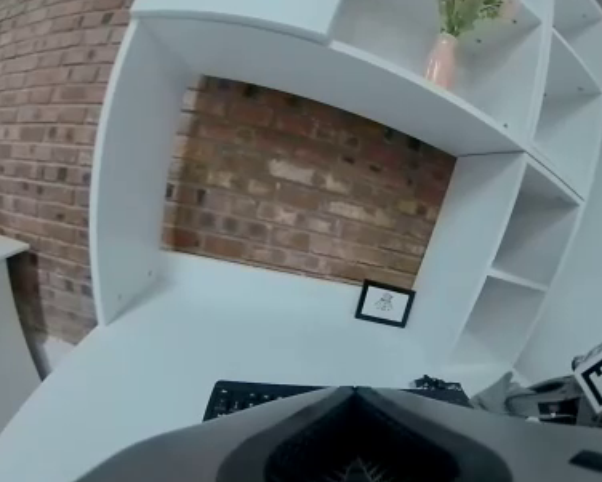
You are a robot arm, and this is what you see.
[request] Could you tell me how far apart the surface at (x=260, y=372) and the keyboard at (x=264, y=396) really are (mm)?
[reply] The segment joining the surface at (x=260, y=372) and the keyboard at (x=264, y=396) has a length of 76 mm.
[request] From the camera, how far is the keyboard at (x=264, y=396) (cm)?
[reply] The keyboard at (x=264, y=396) has a depth from the camera of 30.4 cm.
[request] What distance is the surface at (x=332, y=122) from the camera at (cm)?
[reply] From the viewpoint of this photo, the surface at (x=332, y=122) is 61.6 cm away.
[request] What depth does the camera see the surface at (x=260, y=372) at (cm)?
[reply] The depth of the surface at (x=260, y=372) is 37.8 cm.
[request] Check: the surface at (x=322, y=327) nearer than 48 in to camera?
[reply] yes
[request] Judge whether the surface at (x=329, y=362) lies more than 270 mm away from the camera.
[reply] yes
